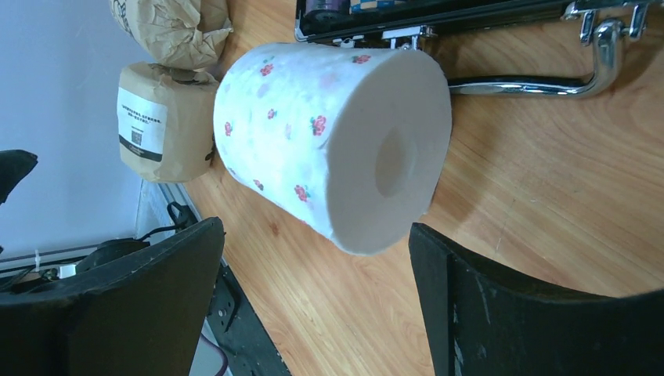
If a gradient fades the image to black at its top edge, which of the white dotted paper towel roll at pixel (333, 115) or the tan roll at pixel (181, 29) would be dimmed more? the tan roll
In image pixels, stepping by dx = x of the tan roll at pixel (181, 29) minus x of the white dotted paper towel roll at pixel (333, 115) moves you which way, left or right? left
With a barrier placed midway between the tan roll at pixel (181, 29) and the white dotted paper towel roll at pixel (333, 115), which side of it in the image, right or left, would the arm reach to grab the white dotted paper towel roll at pixel (333, 115)? right
